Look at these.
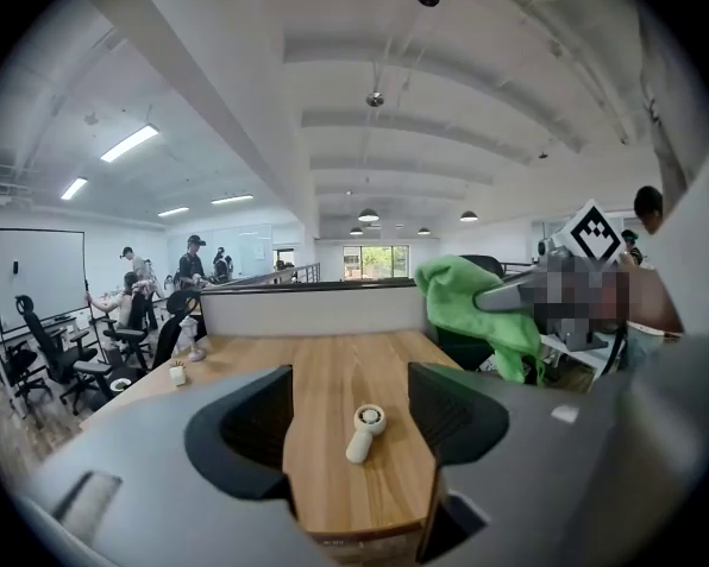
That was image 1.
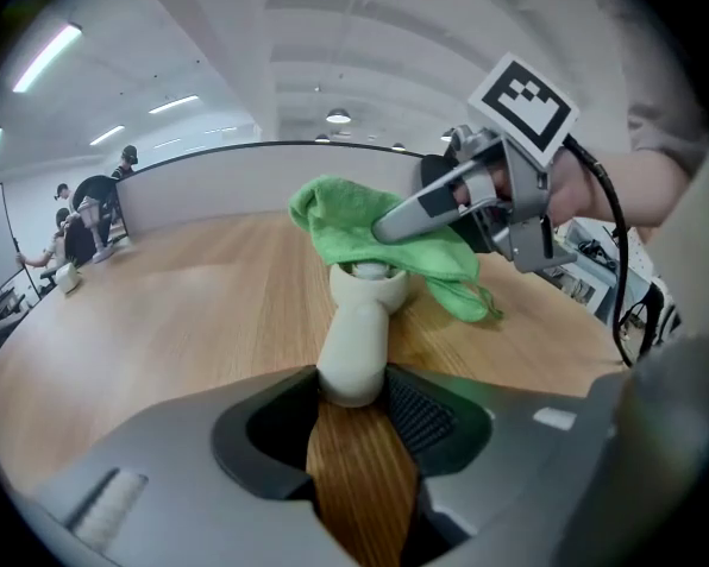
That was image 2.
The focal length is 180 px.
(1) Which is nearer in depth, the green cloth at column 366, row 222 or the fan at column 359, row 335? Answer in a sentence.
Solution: I'd say the fan.
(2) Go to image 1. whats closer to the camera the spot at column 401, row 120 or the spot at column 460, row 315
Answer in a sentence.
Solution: The spot at column 460, row 315 is closer to the camera.
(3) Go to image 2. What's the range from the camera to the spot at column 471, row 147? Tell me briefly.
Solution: 0.1 metres.
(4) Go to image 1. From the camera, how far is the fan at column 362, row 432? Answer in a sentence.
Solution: The depth is 0.3 metres.
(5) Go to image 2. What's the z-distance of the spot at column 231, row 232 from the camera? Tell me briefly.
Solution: 0.4 metres.
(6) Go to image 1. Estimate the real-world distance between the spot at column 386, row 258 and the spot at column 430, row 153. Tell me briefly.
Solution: Roughly 3.4 metres in a straight line.
